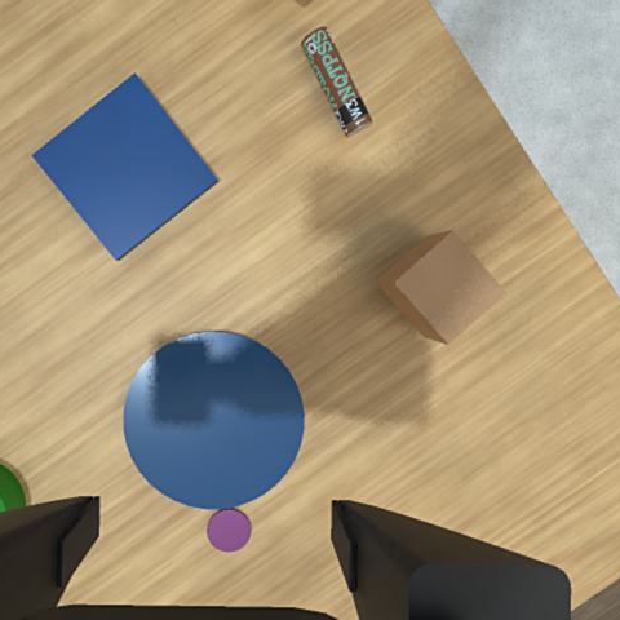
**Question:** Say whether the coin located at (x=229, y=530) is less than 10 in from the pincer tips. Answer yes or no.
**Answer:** yes

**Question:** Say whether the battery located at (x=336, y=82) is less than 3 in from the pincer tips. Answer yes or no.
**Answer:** no

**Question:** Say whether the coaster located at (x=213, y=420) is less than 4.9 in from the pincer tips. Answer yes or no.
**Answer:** yes

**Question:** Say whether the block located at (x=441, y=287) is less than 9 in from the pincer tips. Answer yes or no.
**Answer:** yes

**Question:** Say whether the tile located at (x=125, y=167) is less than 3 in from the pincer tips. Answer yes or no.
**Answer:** no

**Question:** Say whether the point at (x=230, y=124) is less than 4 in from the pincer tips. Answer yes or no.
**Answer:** no

